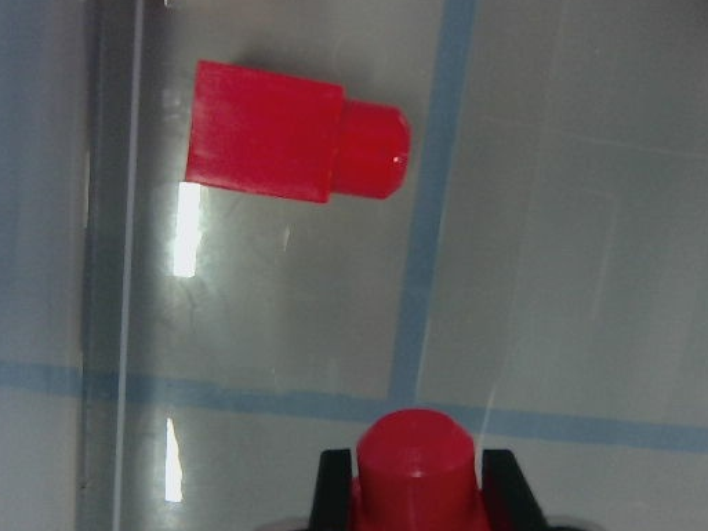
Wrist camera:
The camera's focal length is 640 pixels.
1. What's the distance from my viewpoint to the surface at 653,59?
I'd estimate 7.9 inches.
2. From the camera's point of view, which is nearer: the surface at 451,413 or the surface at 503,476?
The surface at 503,476 is closer.
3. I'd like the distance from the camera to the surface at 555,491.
Somewhere near 9.0 inches.
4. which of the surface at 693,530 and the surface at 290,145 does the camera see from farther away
The surface at 693,530 is further.
